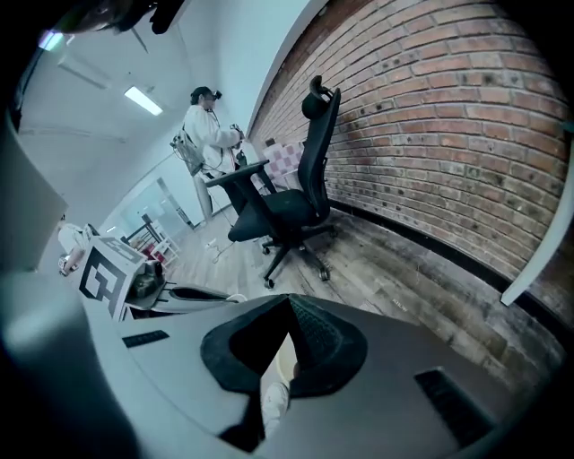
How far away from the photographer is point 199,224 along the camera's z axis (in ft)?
11.707

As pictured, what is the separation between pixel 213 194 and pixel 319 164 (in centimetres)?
368.6

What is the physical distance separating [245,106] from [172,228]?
12.926 ft

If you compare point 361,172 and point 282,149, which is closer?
point 361,172

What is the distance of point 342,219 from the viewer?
1.205m

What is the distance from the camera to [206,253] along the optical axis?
1.824 m

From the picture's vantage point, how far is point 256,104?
132.7 centimetres

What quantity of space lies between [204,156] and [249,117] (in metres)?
1.445

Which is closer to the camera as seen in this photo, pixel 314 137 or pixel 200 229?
pixel 314 137

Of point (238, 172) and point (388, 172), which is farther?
point (388, 172)

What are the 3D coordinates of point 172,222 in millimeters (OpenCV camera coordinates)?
(-3591, -174, 3384)

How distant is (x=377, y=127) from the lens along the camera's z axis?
1.799ft

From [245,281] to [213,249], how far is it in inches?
43.05

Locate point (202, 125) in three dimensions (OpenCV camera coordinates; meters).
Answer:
(-0.658, -0.770, 0.765)

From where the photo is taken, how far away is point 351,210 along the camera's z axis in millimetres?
1180

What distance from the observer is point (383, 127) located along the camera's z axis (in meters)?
0.518

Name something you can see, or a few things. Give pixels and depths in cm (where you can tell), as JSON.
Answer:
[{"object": "brick wall", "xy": [431, 116]}, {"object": "black office chair", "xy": [287, 194], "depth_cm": 98.4}]

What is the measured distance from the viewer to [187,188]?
10.110ft
